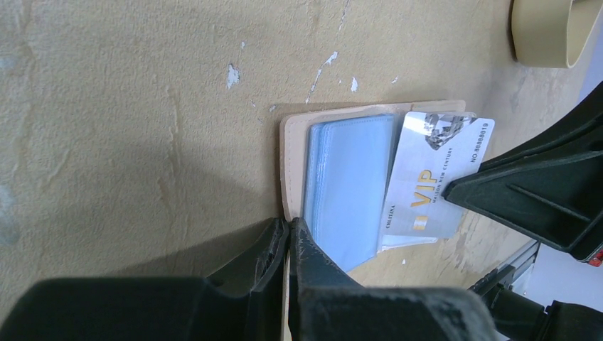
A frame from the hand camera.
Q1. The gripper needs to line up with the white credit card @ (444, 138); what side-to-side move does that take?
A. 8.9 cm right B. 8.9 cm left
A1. A. 8.9 cm right

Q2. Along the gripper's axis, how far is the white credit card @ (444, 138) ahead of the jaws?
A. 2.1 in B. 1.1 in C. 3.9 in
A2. A. 2.1 in

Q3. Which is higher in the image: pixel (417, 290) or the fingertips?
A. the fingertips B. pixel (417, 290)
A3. A. the fingertips

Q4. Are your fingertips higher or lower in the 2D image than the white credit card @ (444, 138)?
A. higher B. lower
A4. B. lower

